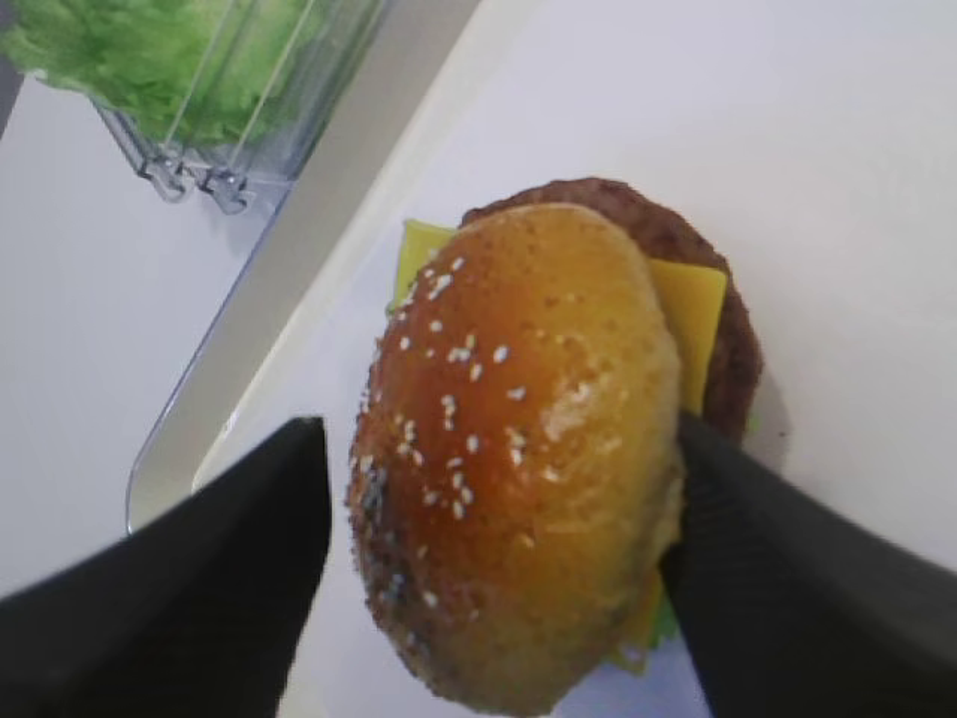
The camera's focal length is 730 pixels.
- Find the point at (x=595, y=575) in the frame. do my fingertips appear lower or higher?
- Higher
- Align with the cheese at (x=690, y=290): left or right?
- Right
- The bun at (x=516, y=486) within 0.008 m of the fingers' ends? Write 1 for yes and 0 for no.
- 0
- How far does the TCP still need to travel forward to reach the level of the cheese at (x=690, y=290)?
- Roughly 3.6 cm
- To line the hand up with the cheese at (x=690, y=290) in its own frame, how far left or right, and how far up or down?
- Right: 4.1 cm and up: 2.3 cm
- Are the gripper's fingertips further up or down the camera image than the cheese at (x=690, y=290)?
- Down
